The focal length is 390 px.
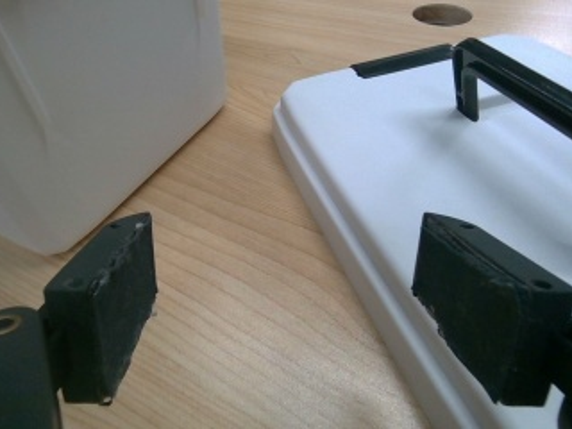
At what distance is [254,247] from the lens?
0.614 ft

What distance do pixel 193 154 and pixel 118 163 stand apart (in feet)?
0.176

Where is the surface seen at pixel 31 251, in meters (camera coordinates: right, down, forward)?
(-0.130, 0.019, 0.187)

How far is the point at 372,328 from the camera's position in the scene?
160mm

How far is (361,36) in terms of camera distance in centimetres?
33.5

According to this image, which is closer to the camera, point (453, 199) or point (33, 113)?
point (33, 113)

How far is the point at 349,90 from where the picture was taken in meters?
0.225

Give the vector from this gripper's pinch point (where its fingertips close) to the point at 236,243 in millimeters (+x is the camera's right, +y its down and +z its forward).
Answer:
(-23, 8, 76)

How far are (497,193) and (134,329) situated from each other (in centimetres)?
15.2

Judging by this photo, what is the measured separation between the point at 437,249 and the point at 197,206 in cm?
14.2

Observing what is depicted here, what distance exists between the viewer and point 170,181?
8.61 inches

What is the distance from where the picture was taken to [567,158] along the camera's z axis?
0.183m

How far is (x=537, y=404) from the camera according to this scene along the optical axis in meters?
0.074

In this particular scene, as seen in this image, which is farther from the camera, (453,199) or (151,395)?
(453,199)

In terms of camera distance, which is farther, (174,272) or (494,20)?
(494,20)

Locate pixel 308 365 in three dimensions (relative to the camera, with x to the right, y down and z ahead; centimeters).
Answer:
(0.8, 5.8, 15.0)

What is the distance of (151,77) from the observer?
7.48 inches

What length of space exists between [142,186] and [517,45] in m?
0.248

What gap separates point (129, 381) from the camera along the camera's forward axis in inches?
5.71

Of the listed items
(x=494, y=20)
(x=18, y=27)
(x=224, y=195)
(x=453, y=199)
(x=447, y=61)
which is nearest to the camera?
(x=18, y=27)

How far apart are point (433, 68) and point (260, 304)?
174 millimetres

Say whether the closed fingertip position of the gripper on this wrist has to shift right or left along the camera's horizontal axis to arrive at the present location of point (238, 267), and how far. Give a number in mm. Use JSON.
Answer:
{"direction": "left", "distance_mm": 21}

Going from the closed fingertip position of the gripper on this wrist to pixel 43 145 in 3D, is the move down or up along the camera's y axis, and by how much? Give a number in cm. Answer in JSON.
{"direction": "up", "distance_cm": 3.4}

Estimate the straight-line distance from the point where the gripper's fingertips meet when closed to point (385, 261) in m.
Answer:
0.057

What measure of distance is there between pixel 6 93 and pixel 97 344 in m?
0.111

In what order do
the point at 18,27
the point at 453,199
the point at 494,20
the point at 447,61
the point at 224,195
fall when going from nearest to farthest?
the point at 18,27 → the point at 453,199 → the point at 224,195 → the point at 447,61 → the point at 494,20

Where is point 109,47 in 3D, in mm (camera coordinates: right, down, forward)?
(-76, -72, 160)
